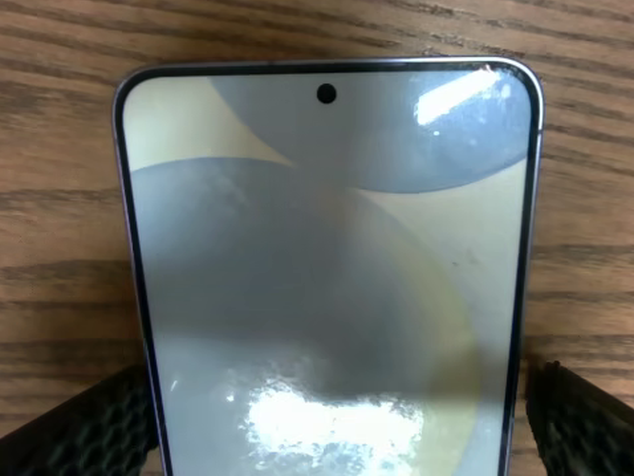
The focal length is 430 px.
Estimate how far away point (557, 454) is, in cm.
8.5
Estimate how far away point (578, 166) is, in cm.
8.7
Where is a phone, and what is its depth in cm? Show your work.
Position in the image: (329, 178)
Edges: (133, 266), (527, 266)
Span in the image = 527 − 133 = 394 px
True span ≈ 7.9 cm
Distance = focal length × true span ÷ span in the image = 430 × 7.9 ÷ 394 = 8.6 cm
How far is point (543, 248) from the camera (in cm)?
9.1
